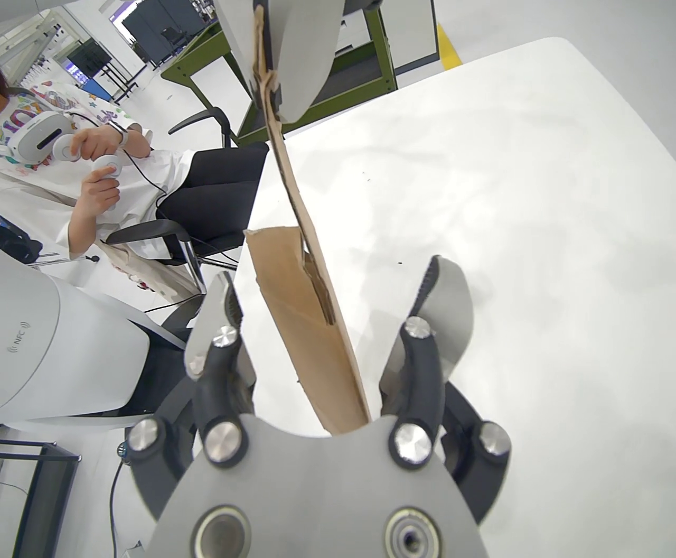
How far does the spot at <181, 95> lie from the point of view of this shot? Estimated at 260.4 centimeters.
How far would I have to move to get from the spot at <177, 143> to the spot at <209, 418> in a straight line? 271.7 centimeters or so.
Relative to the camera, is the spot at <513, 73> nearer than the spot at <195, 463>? No
